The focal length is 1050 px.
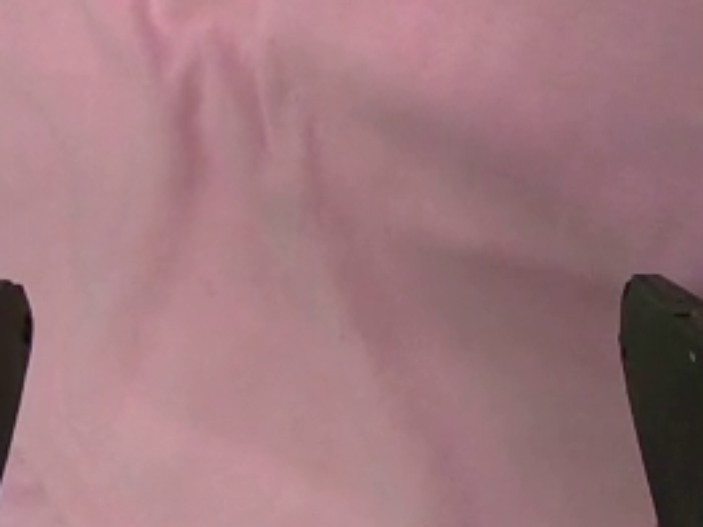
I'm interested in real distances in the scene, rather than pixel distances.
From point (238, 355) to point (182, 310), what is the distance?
0.69 inches

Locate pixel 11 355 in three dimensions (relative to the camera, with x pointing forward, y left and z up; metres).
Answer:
(0.145, 0.046, -0.012)

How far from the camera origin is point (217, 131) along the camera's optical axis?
0.210 meters

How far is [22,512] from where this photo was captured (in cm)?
29.9

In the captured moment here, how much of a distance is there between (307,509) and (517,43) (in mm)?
113

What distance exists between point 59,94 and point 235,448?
0.089 metres

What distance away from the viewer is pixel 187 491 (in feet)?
0.822

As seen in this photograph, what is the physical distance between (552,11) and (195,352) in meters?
0.116

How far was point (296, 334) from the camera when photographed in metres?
0.214

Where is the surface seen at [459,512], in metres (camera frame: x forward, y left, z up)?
(0.202, -0.020, -0.046)

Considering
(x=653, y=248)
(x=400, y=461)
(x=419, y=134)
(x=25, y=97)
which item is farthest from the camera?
(x=25, y=97)

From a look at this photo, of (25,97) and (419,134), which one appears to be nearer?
(419,134)

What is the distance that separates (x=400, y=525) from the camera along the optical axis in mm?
212

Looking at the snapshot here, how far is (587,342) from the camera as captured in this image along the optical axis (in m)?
0.174

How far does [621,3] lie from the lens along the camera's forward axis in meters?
0.152

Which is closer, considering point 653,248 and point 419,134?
point 653,248

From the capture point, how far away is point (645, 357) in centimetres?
13.7

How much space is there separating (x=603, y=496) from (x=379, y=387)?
0.154 feet

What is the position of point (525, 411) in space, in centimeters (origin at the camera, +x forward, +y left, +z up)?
(18.6, -3.0, -2.5)

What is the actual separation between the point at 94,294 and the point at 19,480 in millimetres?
75

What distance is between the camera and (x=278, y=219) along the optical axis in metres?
0.207

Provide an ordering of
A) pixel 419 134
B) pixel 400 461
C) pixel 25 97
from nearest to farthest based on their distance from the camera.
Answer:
1. pixel 419 134
2. pixel 400 461
3. pixel 25 97
